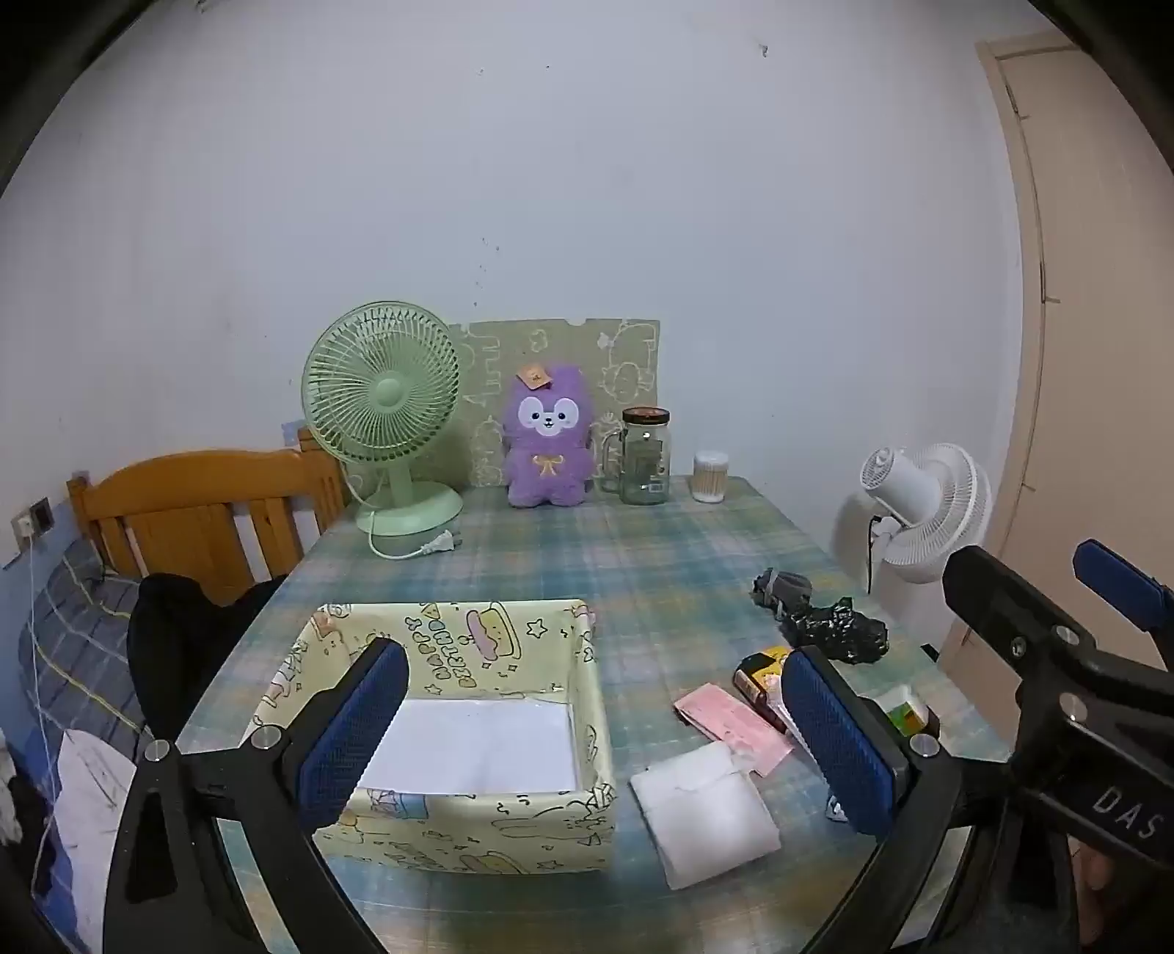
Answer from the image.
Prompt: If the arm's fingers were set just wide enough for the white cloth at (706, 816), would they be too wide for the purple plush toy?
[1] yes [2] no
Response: 2

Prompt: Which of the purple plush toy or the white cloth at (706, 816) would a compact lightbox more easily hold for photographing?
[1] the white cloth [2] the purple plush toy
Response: 1

